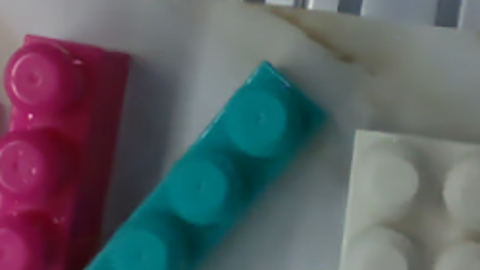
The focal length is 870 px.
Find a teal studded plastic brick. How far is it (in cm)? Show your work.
Location: (265, 126)
Edge pixels: (152, 193), (213, 246)
Size in the image = √((213 − 152)² + (246 − 193)²) = 81 px
True size ≈ 3.0 cm
Distance = focal length × true size / size in the image = 870 × 3.0 / 81 = 32.2 cm
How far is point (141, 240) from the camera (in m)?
0.306
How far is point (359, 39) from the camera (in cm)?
35.4
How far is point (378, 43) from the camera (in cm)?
35.3
